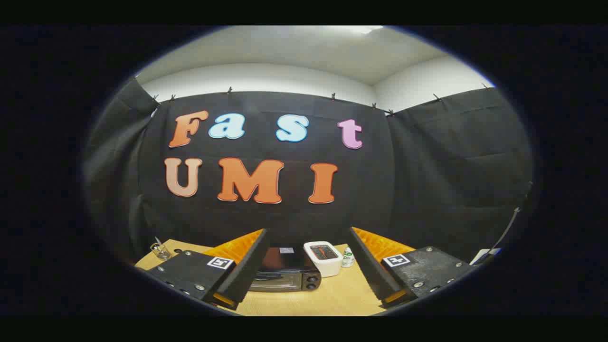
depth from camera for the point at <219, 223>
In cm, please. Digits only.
76.8

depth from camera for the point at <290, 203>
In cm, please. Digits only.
87.0

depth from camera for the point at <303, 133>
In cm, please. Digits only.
91.0

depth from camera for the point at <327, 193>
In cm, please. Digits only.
92.4

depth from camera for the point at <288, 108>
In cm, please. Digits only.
89.9

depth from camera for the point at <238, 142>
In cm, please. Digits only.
81.4

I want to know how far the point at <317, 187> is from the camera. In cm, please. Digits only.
91.0

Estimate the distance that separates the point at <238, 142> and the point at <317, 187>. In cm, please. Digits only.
55.4

